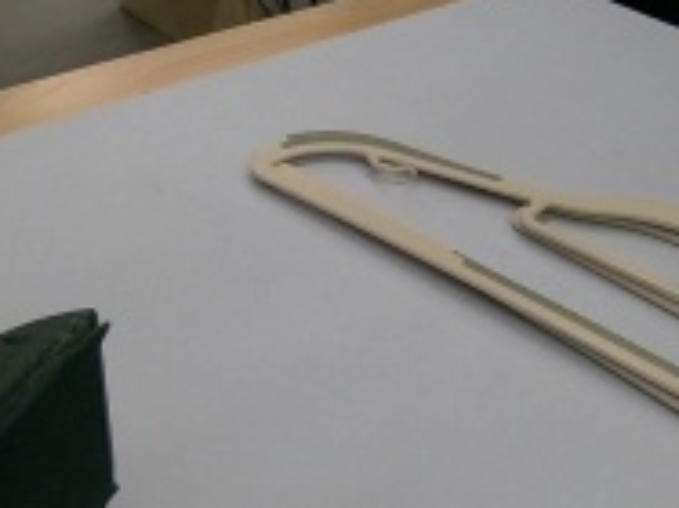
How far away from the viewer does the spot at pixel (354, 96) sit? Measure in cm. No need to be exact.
50 centimeters

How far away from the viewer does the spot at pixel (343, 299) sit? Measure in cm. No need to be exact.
35 centimeters

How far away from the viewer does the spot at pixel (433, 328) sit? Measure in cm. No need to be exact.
33 centimeters

